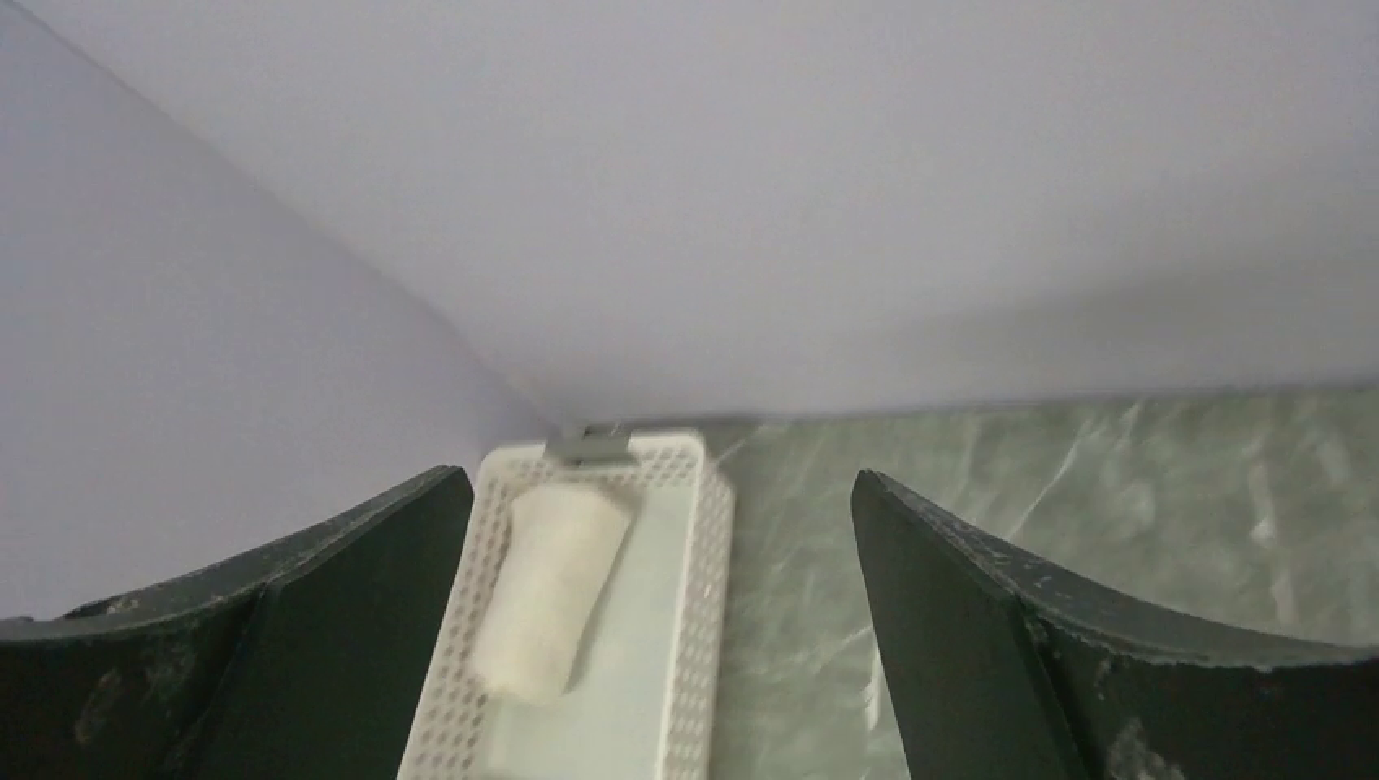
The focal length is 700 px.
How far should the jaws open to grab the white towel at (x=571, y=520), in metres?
About 0.074 m.

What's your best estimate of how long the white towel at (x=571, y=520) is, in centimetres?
About 16.3 cm.

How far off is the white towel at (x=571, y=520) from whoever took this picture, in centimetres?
About 55.1 cm.

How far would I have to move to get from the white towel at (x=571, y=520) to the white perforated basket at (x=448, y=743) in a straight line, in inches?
About 7.4 in.

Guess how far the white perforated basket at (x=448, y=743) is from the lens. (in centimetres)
About 52.6 cm.

